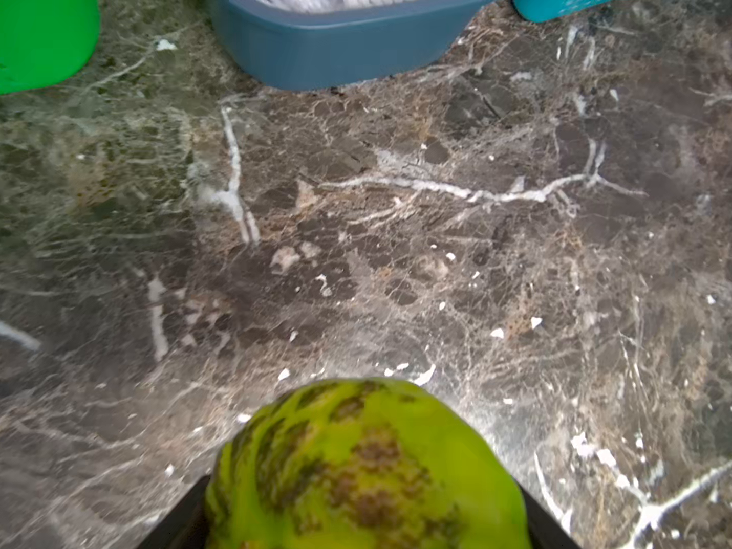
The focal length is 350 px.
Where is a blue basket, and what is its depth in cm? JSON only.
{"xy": [297, 52], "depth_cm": 14.7}
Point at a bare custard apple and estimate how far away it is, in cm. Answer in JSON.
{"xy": [365, 506], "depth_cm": 5.7}
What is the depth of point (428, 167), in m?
0.21
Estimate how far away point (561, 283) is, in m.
0.23
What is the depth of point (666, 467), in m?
0.24
